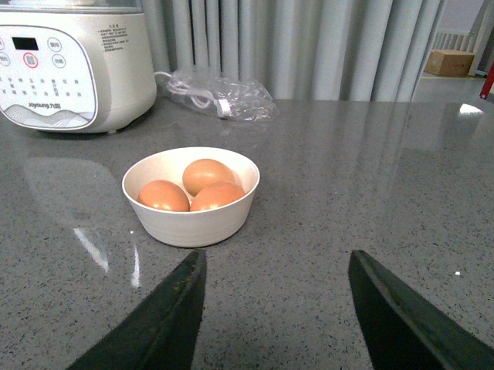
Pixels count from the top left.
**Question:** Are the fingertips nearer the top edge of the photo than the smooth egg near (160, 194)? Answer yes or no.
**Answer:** No.

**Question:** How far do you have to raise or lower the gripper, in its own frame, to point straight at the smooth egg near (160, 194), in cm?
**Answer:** It's 6.2 centimetres down in the gripper's frame.

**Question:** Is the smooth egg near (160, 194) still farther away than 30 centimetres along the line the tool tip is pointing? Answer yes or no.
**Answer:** No

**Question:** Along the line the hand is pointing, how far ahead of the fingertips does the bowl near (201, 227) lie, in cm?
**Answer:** 11.3 centimetres more.

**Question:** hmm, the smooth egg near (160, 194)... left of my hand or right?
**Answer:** Looks like left.

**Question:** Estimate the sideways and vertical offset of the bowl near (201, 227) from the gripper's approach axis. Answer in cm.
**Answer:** Move 4.3 centimetres to the left and 7.4 centimetres down.

